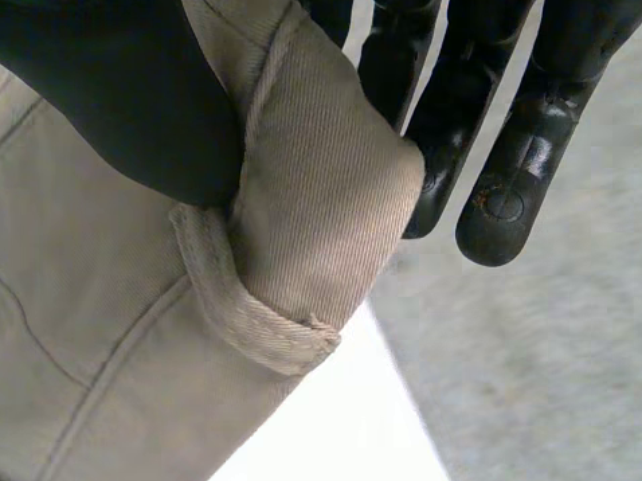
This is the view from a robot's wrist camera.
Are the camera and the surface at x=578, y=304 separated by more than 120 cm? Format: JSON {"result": false}
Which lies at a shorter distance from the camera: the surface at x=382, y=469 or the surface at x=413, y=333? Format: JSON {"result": "surface at x=382, y=469"}
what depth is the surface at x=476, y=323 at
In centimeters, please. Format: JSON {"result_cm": 67.8}
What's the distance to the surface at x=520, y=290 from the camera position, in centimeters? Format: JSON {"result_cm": 65.0}
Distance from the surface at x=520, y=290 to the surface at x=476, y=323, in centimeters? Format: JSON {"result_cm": 7.0}
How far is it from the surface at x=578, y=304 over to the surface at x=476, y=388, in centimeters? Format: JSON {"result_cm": 16.9}
